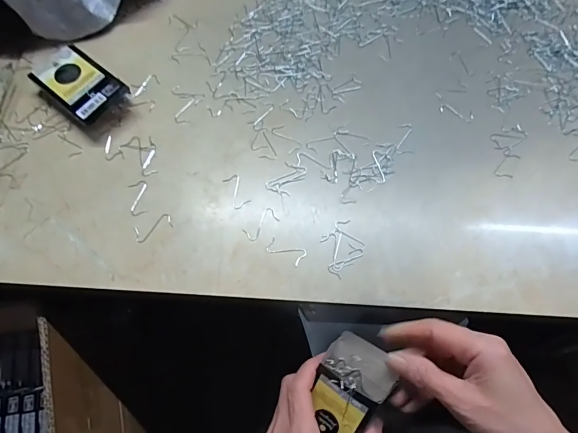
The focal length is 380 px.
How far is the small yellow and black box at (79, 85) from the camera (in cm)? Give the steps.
Endpoints: (53, 56), (105, 110)
True size ≈ 7.6 cm
Apparent size = √((105 − 53)² + (110 − 56)²) = 75 px
Depth = focal length × true size / apparent size = 380 × 7.6 / 75 = 38.5 cm
